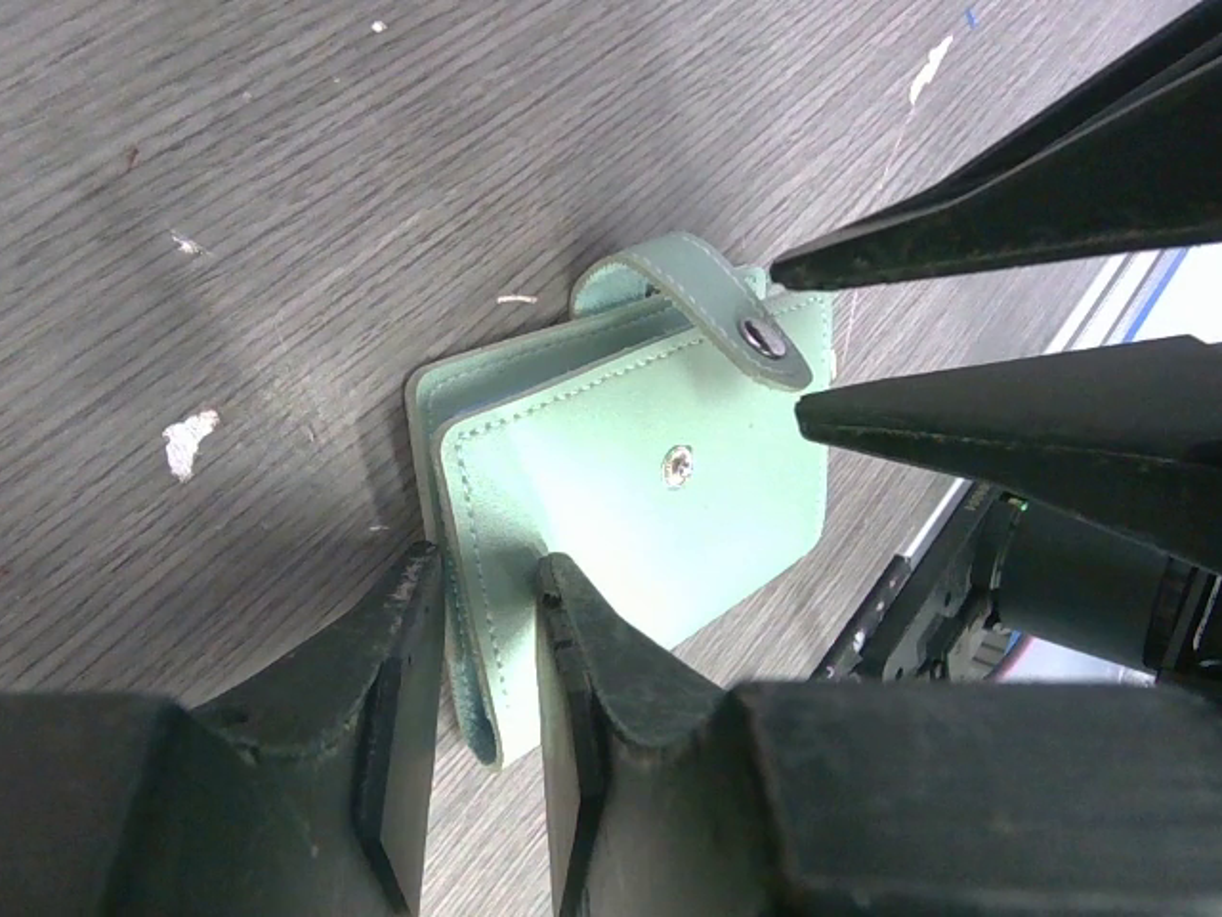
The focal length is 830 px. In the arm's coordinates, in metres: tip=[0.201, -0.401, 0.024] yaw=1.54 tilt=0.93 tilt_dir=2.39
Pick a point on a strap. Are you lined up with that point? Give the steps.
Strap: pixel (674, 266)
Where the gripper would land if lowered vertically: (484, 562)
Offset right in the image ≈ 0.032 m
Offset up in the image ≈ 0.052 m
Image right, in the arm's axes = (cos(yaw), sin(yaw)) = (cos(1.54), sin(1.54)) = (0.031, 1.000)
Image up, in the arm's axes = (-sin(yaw), cos(yaw)) = (-1.000, 0.031)
Move = offset right × image right + offset up × image up = 0.032 × (0.031, 1.000) + 0.052 × (-1.000, 0.031) = (-0.051, 0.034) m
New position = tip + move = (0.201, -0.401) + (-0.051, 0.034) = (0.150, -0.367) m
Length of the move = √((-0.051)² + 0.034²) = 0.061 m
Lined up (within 0.02 m)? 0.061 ≥ 0.02, so no
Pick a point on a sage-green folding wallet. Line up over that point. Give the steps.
Sage-green folding wallet: pixel (613, 449)
Where the gripper would land if lowered vertically: (484, 562)
Offset right in the image ≈ 0.023 m
Offset up in the image ≈ 0.019 m
Image right, in the arm's axes = (cos(yaw), sin(yaw)) = (cos(1.54), sin(1.54)) = (0.031, 1.000)
Image up, in the arm's axes = (-sin(yaw), cos(yaw)) = (-1.000, 0.031)
Move = offset right × image right + offset up × image up = 0.023 × (0.031, 1.000) + 0.019 × (-1.000, 0.031) = (-0.018, 0.024) m
New position = tip + move = (0.201, -0.401) + (-0.018, 0.024) = (0.183, -0.377) m
Length of the move = √((-0.018)² + 0.024²) = 0.030 m
Lined up already (within 0.02 m)? 0.030 ≥ 0.02, so no
